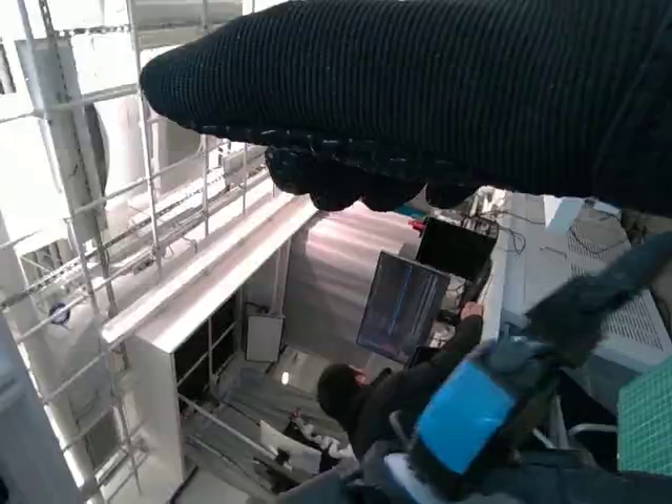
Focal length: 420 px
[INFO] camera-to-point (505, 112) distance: 6.0 centimeters
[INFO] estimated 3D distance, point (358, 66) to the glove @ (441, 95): 1.3 centimeters
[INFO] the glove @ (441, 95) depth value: 6.2 centimeters
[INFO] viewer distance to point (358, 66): 6.5 centimeters
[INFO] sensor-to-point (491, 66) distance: 5.9 centimeters
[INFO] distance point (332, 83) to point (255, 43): 1.6 centimeters
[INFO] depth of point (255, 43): 7.1 centimeters
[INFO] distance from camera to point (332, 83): 6.7 centimeters
